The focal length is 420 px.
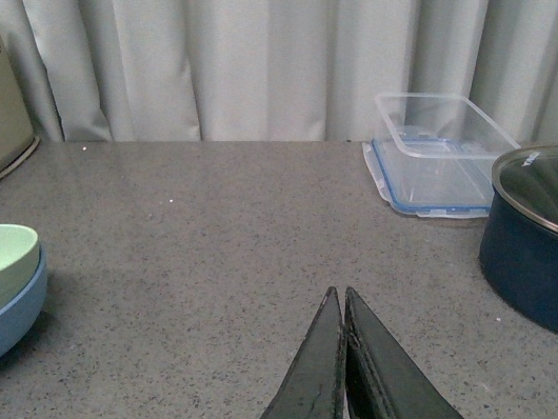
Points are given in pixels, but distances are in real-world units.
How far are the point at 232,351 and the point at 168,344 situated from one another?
50 mm

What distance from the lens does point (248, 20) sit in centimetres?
56.0

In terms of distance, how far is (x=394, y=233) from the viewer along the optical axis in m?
0.44

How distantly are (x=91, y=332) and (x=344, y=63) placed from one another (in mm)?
482

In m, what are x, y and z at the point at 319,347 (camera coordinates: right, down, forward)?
(0.008, 0.026, 0.078)

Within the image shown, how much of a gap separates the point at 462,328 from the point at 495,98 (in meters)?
0.46

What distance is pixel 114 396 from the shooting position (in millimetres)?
287

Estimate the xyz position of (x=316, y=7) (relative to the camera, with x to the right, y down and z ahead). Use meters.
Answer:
(0.051, -0.273, 0.559)

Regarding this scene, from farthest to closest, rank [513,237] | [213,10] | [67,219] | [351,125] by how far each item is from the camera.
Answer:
[351,125] → [213,10] → [67,219] → [513,237]

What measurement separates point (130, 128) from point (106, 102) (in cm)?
5.1

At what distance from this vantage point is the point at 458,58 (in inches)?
23.27

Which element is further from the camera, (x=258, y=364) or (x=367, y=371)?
(x=258, y=364)

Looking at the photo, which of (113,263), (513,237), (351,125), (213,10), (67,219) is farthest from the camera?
(351,125)

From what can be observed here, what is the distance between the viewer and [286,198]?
20.21 inches

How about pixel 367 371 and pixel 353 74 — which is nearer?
pixel 367 371

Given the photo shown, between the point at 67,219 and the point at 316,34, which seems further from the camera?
the point at 316,34

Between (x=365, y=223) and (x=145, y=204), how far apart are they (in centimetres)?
26.1

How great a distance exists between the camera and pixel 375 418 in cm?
6.9

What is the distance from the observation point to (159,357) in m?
0.31

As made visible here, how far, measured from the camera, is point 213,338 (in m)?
0.33

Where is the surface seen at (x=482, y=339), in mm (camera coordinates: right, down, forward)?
(158, 101, 318)

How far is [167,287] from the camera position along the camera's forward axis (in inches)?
14.96

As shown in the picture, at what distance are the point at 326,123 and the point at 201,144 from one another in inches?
7.93
